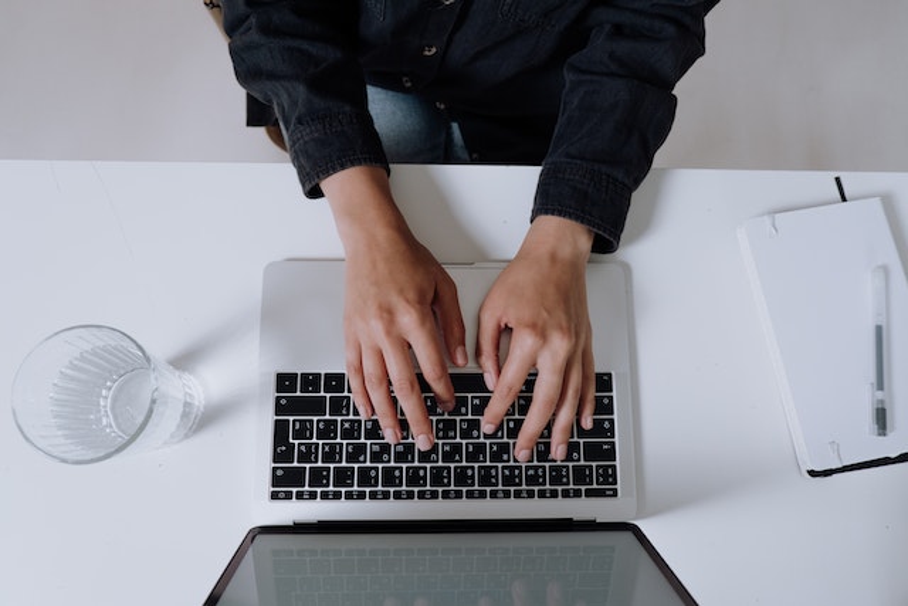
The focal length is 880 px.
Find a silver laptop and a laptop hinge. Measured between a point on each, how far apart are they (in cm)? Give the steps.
Silver laptop: pixel (461, 457), depth ≈ 70.0 cm
Laptop hinge: pixel (451, 524), depth ≈ 68.4 cm
Offset in the image plane ≈ 4.9 cm
Depth offset = 70.0 - 68.4 = 1.6 cm
Distance = sqrt(offset in the image plane^2 + depth offset^2) = sqrt(4.9^2 + 1.6^2) = 5.2 cm
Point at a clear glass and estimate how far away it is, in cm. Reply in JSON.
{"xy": [101, 396], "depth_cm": 70.9}
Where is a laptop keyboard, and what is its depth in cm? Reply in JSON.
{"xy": [439, 471], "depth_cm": 69.7}
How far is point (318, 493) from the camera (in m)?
0.69
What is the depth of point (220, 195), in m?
0.77
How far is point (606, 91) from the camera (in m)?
0.76
